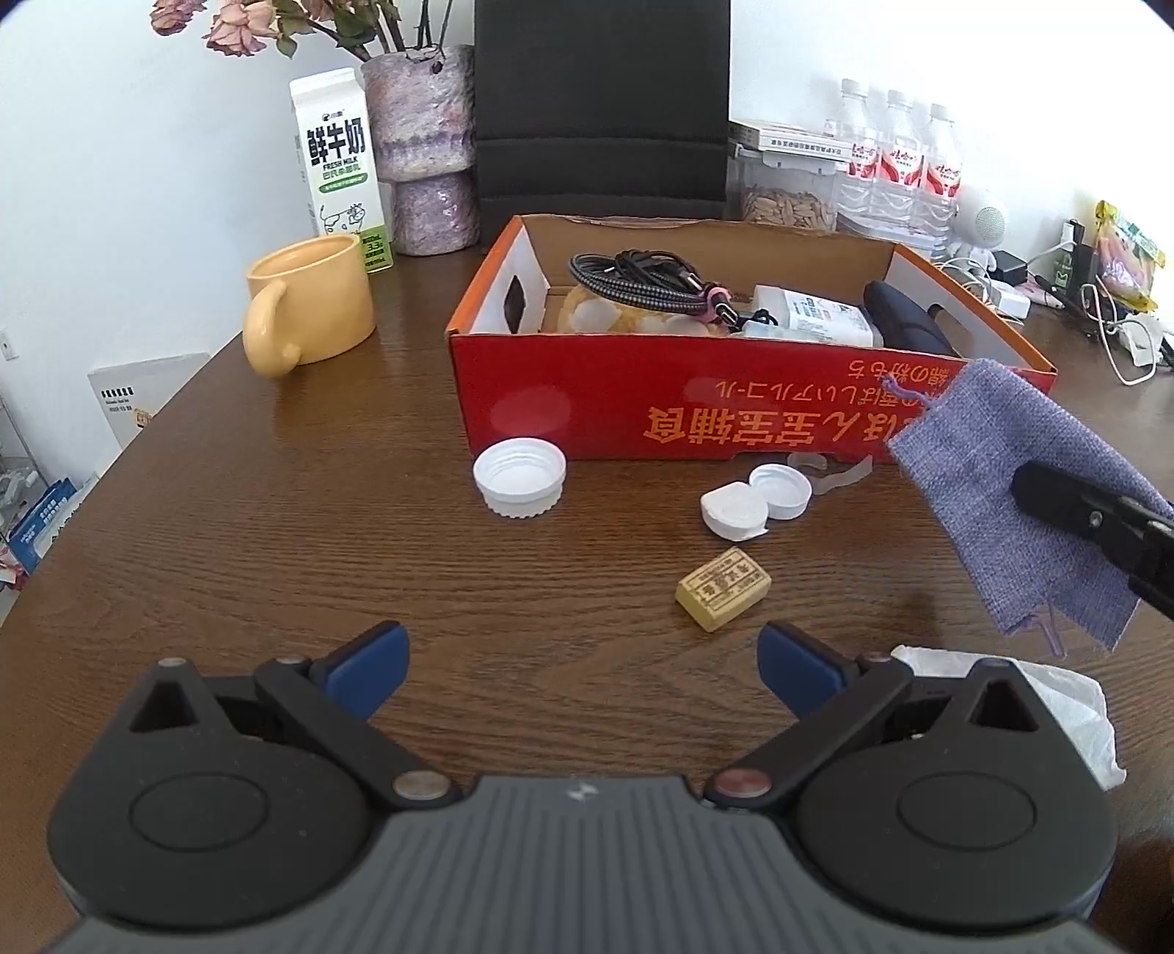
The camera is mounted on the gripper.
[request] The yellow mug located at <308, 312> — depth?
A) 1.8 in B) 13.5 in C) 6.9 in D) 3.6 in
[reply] B
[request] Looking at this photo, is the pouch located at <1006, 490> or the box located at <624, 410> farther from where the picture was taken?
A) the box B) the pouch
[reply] A
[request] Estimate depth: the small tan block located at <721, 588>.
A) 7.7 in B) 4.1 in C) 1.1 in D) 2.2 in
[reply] A
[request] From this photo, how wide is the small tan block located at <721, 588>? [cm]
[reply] 2.4 cm
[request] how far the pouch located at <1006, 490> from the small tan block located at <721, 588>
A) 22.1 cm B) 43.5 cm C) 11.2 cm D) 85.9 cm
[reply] C
